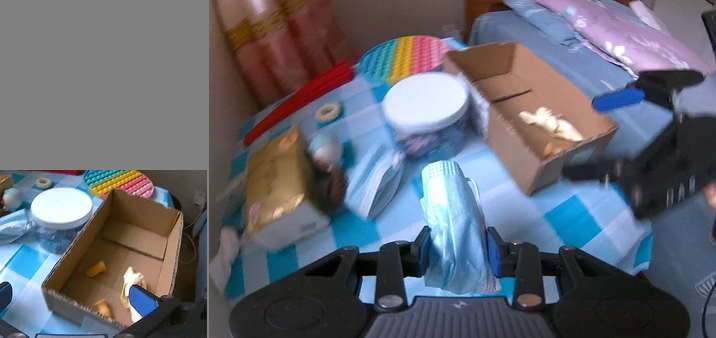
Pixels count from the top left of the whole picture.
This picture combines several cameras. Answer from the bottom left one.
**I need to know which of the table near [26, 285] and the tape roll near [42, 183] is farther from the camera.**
tape roll

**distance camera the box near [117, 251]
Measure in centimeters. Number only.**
31.2

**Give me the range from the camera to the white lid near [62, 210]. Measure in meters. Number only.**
0.264

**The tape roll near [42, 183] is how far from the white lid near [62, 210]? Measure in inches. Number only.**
9.2

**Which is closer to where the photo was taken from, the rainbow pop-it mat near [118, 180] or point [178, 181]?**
rainbow pop-it mat near [118, 180]

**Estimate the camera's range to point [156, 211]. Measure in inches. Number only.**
12.5

